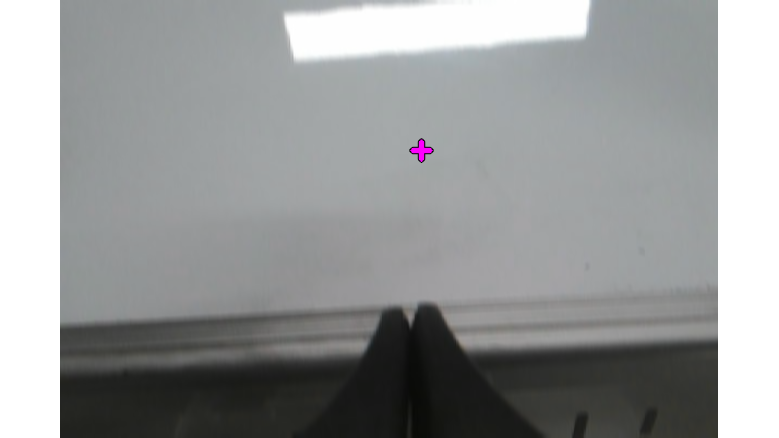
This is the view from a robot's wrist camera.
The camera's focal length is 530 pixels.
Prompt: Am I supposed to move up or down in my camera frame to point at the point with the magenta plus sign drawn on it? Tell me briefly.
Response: Needs to go up.

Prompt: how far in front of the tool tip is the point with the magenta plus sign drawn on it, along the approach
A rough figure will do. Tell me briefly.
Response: 12 centimeters from the fingertips.

